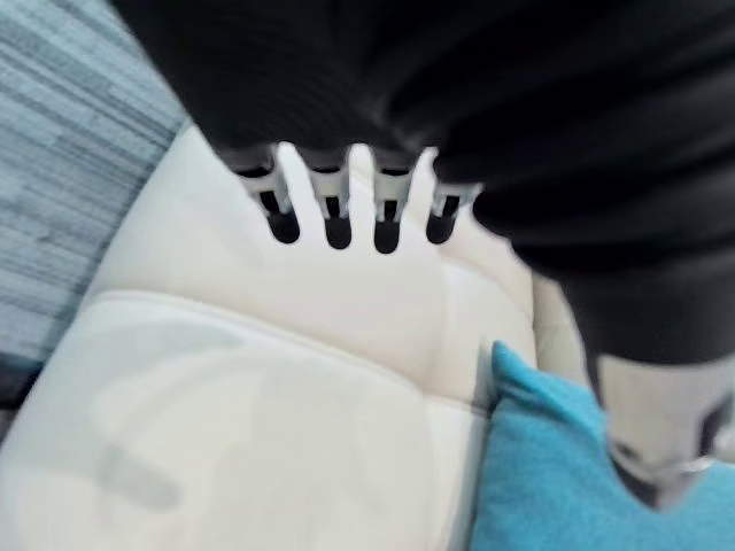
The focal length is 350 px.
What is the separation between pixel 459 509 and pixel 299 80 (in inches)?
14.03

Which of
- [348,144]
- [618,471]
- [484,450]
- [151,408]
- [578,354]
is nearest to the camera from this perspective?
[348,144]

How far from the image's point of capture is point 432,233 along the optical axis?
0.533 feet

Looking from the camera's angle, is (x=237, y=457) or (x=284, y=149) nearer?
(x=237, y=457)

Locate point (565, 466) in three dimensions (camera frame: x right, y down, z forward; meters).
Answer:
(0.163, 0.155, 0.297)

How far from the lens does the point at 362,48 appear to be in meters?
0.053

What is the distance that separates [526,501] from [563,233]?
0.301 metres

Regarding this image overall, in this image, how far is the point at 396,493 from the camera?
10.35 inches

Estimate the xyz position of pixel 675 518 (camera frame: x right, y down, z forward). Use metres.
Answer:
(0.253, 0.196, 0.287)

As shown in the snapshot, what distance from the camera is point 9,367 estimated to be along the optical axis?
0.519ft

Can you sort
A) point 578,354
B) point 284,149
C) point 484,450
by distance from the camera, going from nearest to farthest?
1. point 284,149
2. point 484,450
3. point 578,354

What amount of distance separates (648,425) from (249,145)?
125mm

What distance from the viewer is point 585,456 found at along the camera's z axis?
29.9 cm

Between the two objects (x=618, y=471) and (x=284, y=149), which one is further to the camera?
(x=284, y=149)

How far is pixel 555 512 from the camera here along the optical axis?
281 mm

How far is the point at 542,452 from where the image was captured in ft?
1.004

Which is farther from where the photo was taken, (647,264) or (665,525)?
(665,525)

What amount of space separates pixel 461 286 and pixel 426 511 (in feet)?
0.733

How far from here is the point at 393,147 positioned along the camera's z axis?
3.11 inches

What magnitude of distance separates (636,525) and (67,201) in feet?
1.647

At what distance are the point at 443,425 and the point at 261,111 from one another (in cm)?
31.5

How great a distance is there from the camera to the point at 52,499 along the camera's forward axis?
130 mm

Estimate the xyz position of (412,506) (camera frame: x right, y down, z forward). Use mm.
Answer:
(29, 173, 272)
